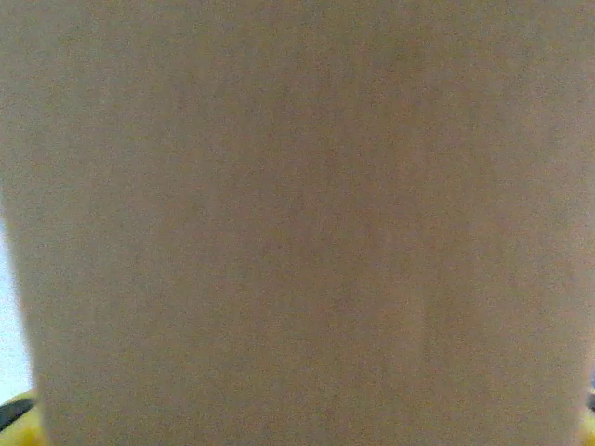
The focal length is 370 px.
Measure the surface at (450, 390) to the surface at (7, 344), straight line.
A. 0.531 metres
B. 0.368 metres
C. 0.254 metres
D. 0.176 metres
D. 0.176 metres

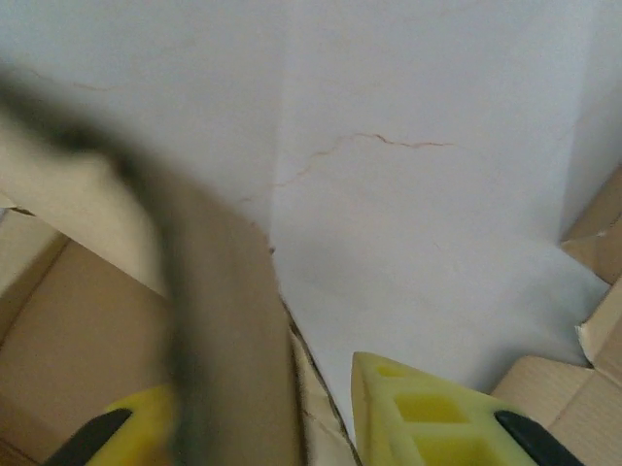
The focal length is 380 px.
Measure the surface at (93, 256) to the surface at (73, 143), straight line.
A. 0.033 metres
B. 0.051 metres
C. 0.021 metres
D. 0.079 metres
D. 0.079 metres

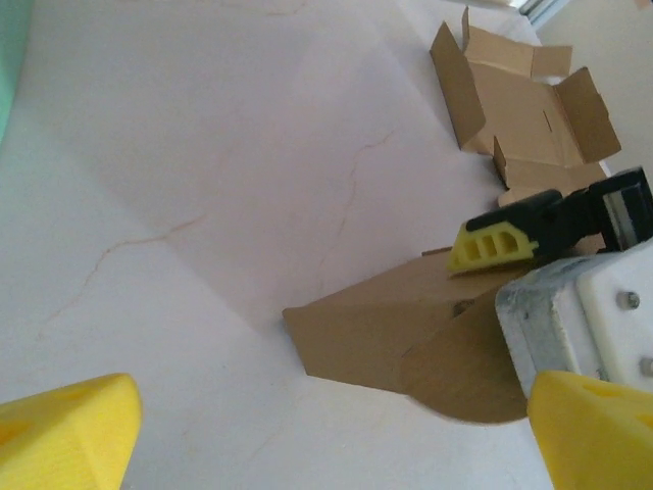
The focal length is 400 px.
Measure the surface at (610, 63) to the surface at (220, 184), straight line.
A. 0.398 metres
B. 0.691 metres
B. 0.691 metres

